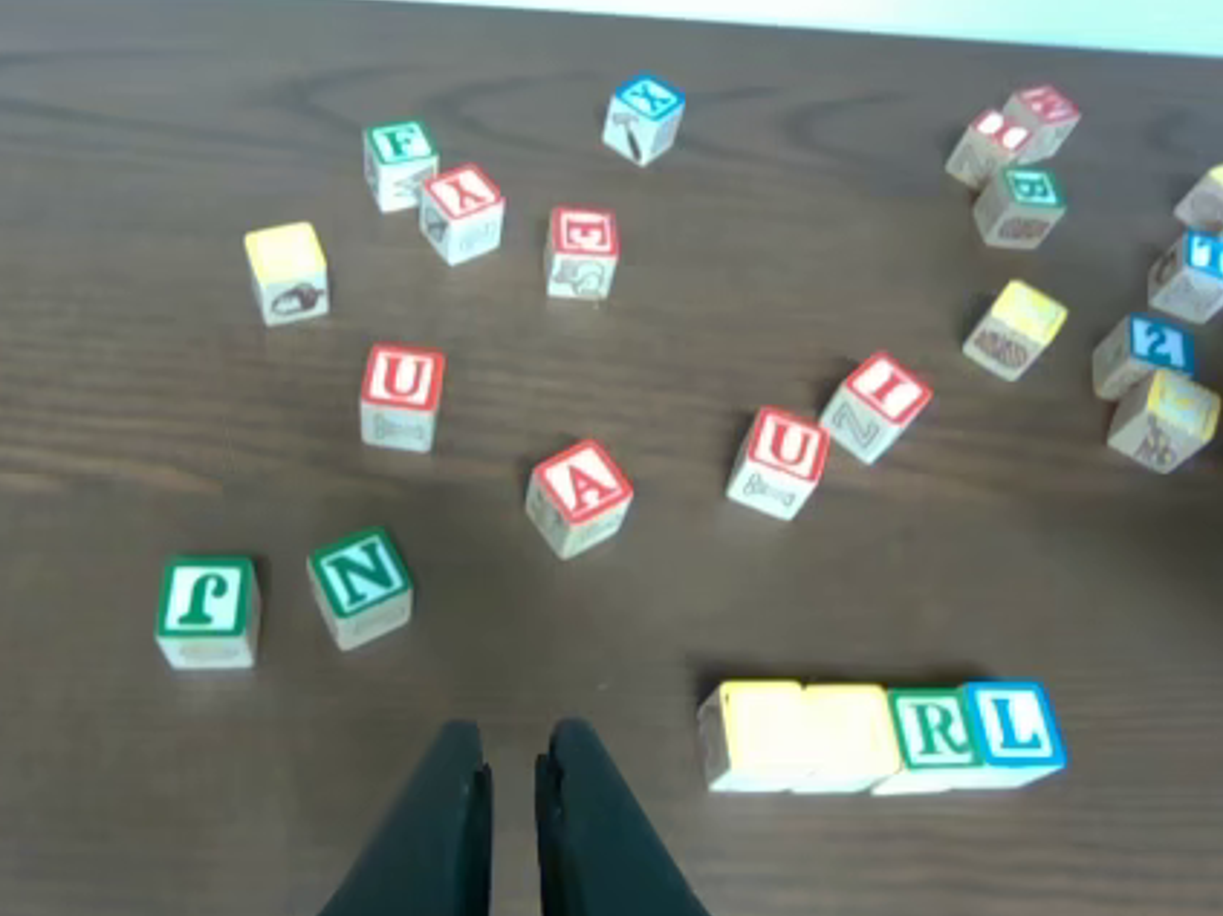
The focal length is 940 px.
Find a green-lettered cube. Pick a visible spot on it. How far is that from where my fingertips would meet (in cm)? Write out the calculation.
Where the fingertips would meet: at (496, 772), depth ≈ 9.5 cm
Green-lettered cube: at (941, 746), depth ≈ 31.9 cm
Forward = object depth - fingertip depth = 31.9 - 9.5 = 22.4 cm
Right of the fingertips ≈ 14.9 cm
Down from the fingertips ≈ 7.1 cm
Straight-line distance = √(forward² + right² + down²) = √(22.4² + 14.9² + 7.1²) = 27.8 cm
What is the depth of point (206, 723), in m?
0.328
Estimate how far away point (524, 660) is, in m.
0.352
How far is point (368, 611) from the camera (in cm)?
32.7
